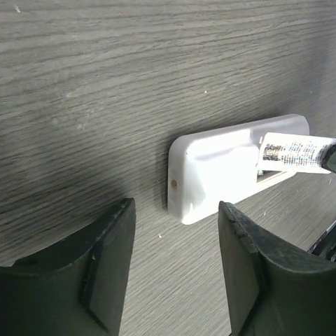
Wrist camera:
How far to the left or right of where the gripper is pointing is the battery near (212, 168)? Right 0.8 in.
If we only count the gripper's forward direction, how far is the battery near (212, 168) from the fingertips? 0.8 in.
